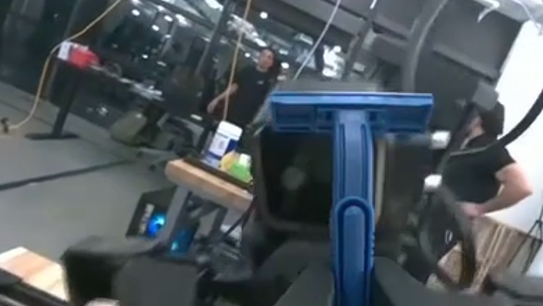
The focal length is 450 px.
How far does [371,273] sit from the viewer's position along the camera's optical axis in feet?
0.308

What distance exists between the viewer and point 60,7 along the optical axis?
503.5 cm

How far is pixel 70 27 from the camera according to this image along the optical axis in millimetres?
5018

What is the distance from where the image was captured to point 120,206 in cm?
372.3

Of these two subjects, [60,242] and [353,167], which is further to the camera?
[60,242]

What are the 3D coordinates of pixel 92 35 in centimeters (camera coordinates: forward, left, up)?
(495.8, 184.5, 120.4)

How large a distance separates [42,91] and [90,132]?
25.02 inches

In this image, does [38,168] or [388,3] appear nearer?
[38,168]

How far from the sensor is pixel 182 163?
199.6cm

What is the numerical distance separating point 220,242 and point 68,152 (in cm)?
226.3

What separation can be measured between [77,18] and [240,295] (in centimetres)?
542.6

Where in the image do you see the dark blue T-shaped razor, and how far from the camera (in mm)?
(346,202), 95 mm

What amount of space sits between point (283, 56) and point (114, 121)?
2.021m

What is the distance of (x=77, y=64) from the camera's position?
4532mm

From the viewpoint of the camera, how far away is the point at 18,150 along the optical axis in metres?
3.992

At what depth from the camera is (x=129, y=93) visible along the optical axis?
4724mm

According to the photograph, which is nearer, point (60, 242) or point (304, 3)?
point (60, 242)

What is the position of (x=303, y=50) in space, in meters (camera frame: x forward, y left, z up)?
(4.756, -0.342, 1.047)
